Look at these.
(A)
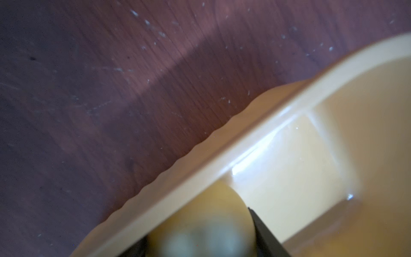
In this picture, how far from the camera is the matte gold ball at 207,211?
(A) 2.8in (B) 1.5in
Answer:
(A)
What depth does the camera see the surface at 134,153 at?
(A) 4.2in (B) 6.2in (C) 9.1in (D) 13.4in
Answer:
(A)
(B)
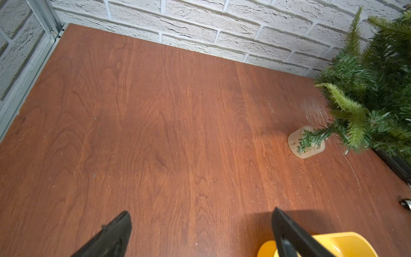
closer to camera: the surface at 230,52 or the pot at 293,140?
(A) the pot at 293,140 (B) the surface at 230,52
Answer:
(A)
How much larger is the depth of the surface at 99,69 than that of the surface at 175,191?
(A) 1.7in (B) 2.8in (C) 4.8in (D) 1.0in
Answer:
(B)
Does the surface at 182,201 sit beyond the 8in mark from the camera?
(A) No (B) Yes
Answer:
(B)
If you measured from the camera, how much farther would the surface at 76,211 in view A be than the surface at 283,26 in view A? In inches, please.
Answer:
0.8in
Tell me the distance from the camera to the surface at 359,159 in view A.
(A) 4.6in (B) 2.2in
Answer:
(A)
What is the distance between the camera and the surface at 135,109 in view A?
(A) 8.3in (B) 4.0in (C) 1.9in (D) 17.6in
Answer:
(B)
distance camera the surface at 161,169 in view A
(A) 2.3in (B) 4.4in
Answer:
(B)
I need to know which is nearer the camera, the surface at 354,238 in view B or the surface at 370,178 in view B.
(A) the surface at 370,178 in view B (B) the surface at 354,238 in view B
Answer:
(B)
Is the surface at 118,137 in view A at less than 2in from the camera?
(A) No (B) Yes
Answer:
(A)
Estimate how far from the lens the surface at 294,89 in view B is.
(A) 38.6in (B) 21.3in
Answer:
(B)
